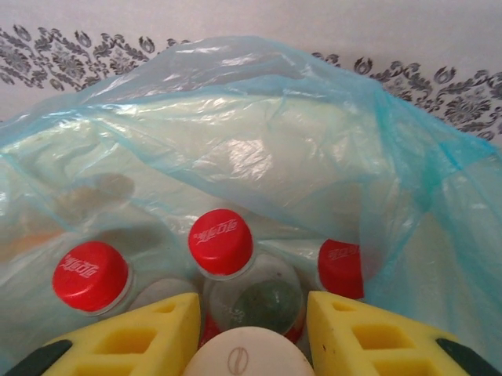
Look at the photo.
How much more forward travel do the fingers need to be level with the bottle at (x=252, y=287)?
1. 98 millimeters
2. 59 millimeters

2

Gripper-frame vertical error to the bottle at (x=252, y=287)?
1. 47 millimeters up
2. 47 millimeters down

2

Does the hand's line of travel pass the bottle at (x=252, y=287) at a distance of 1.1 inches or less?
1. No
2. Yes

1

